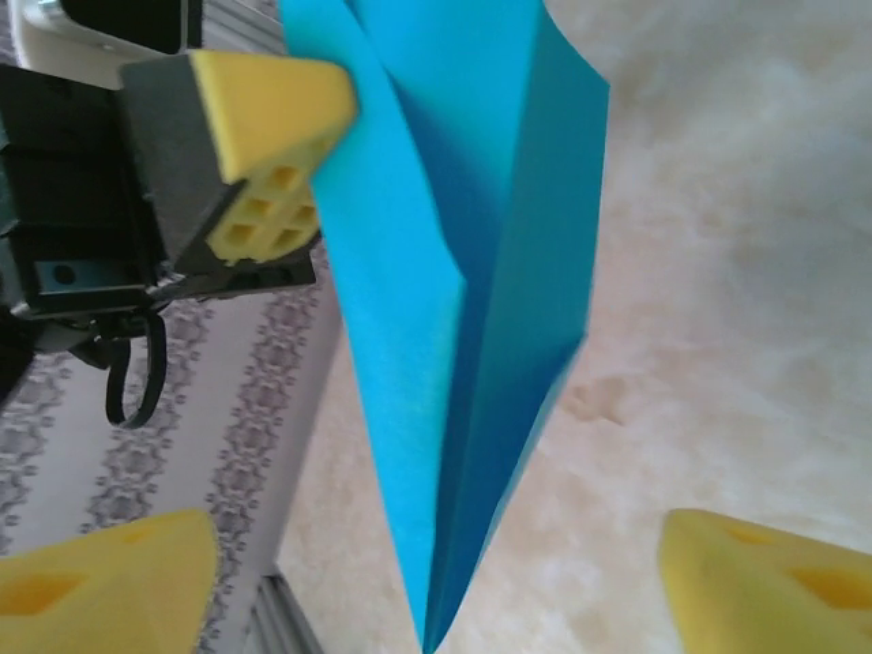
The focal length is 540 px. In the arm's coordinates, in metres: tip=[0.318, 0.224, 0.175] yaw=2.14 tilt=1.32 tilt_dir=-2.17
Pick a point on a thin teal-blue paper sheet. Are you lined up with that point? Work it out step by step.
Thin teal-blue paper sheet: pixel (458, 191)
Going straight down, the gripper lands: right of the picture
Error right in the picture ≈ 0.017 m (as if seen from straight overhead; perspective puts the point's pixel left of the landing spot)
Error up in the picture ≈ 0.072 m
Picture right, in the arm's axes = (cos(yaw), sin(yaw)) = (cos(2.14), sin(2.14)) = (-0.539, 0.842)
Picture up, in the arm's axes = (-sin(yaw), cos(yaw)) = (-0.842, -0.539)
Move = error right × picture right + error up × picture up = 0.017 × (-0.539, 0.842) + 0.072 × (-0.842, -0.539) = (-0.070, -0.024) m
New position = tip + move = (0.318, 0.224) + (-0.070, -0.024) = (0.248, 0.200) m
Distance to move = √((-0.070)² + (-0.024)²) = 0.074 m
Lined up (within 0.02 m)? 0.074 ≥ 0.02, so no
